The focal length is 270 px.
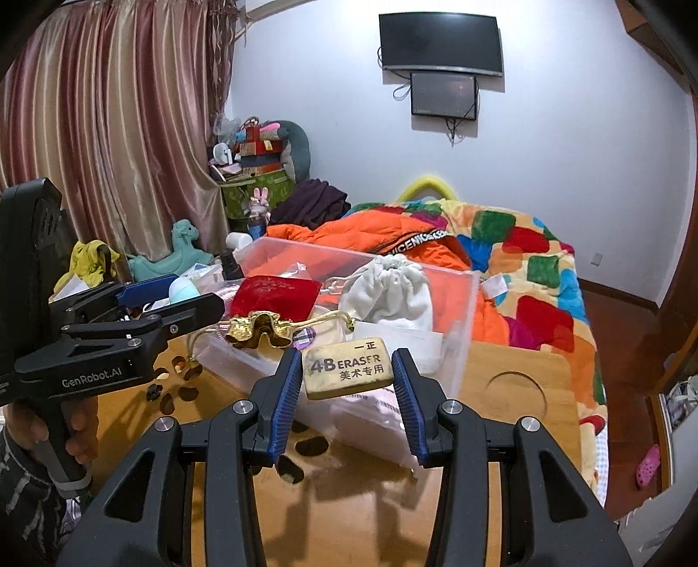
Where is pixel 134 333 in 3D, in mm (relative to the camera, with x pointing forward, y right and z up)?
(97, -98, -20)

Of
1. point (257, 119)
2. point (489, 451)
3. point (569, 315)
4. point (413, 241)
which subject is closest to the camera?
point (489, 451)

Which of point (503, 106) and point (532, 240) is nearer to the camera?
point (532, 240)

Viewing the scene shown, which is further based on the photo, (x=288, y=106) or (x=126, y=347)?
(x=288, y=106)

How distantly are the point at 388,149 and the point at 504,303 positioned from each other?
4.580 ft

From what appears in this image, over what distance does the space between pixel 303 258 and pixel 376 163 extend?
5.193 ft

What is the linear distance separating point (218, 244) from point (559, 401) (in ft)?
6.854

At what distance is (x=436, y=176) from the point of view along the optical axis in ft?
5.037

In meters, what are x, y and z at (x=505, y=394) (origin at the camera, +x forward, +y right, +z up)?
(0.203, 0.149, -0.097)

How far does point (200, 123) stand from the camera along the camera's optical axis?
151.1 cm

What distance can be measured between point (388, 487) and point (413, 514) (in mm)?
28

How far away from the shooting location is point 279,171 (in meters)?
1.683

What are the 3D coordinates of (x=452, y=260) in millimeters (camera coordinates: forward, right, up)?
(417, 179, 49)

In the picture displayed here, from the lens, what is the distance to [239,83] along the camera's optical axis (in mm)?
1616

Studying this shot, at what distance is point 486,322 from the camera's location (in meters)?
0.366

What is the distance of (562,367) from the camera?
0.211m

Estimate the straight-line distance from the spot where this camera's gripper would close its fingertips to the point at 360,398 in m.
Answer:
0.033

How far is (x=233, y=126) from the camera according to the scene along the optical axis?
1.733 m

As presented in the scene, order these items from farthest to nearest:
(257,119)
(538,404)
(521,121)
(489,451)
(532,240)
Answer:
(257,119)
(521,121)
(532,240)
(538,404)
(489,451)

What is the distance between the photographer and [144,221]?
4.615 feet

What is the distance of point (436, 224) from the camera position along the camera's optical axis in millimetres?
890

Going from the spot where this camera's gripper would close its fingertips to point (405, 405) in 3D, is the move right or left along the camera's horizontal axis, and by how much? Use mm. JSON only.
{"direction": "right", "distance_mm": 21}

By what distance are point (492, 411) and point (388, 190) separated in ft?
5.658

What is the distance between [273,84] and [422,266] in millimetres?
2104

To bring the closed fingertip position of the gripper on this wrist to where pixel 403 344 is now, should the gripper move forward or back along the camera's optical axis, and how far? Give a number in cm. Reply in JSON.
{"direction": "forward", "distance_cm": 3.4}

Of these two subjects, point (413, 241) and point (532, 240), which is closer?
point (413, 241)

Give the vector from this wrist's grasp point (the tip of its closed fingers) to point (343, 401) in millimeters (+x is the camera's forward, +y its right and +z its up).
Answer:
(9, -2, -24)
